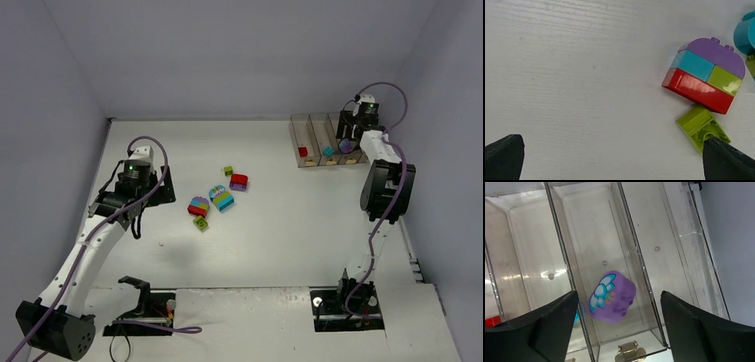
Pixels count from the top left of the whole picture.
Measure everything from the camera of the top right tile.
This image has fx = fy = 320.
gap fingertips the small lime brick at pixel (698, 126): 18.1 cm
